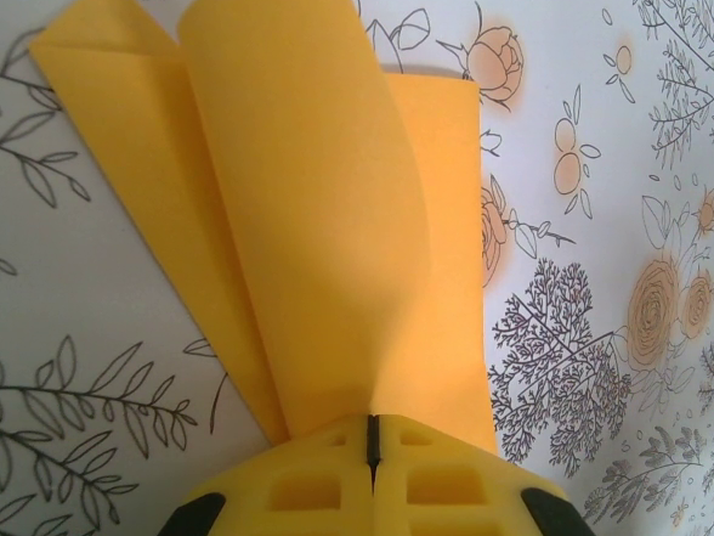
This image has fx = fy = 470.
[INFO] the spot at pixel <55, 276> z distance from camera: 6 centimetres.
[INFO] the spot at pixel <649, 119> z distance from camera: 15 centimetres.
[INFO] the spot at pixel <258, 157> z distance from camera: 7 centimetres.
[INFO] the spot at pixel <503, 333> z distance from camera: 12 centimetres.
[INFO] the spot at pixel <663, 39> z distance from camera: 15 centimetres.
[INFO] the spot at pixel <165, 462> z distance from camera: 7 centimetres.
